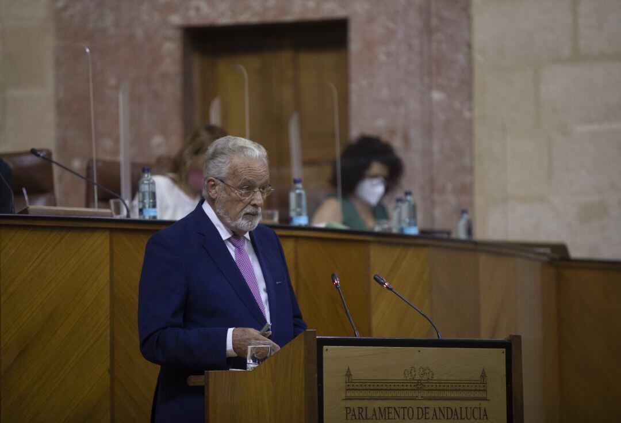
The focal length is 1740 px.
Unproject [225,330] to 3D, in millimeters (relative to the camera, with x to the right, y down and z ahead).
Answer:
(-244, 338, 4969)

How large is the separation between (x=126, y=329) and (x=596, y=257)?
23.2ft

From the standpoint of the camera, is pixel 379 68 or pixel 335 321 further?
pixel 379 68

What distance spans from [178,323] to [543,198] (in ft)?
28.4

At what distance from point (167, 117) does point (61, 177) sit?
5.18 meters

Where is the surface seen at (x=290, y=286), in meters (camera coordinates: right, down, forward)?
(-0.07, 0.25, 5.80)

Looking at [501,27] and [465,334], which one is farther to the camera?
[501,27]

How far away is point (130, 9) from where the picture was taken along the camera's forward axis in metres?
14.2

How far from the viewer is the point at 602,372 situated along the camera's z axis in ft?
32.7

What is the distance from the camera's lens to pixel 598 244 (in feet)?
43.3

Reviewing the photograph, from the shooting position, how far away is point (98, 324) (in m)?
6.59

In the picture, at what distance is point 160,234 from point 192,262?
0.13 metres

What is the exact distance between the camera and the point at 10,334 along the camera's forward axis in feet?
21.2

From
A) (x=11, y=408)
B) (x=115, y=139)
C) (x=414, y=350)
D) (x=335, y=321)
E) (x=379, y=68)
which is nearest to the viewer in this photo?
(x=414, y=350)

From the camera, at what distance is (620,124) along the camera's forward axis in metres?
13.2

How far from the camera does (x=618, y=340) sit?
985 centimetres

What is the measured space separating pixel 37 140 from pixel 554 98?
13.0ft

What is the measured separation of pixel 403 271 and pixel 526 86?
5775 millimetres

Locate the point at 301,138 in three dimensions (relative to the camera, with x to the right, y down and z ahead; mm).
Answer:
(-73, -597, 14250)

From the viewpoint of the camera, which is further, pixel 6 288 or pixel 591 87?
pixel 591 87

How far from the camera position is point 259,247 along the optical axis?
5.60 metres

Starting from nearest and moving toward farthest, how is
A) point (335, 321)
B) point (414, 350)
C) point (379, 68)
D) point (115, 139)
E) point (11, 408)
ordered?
point (414, 350) < point (11, 408) < point (335, 321) < point (115, 139) < point (379, 68)

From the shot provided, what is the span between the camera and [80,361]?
6516 millimetres
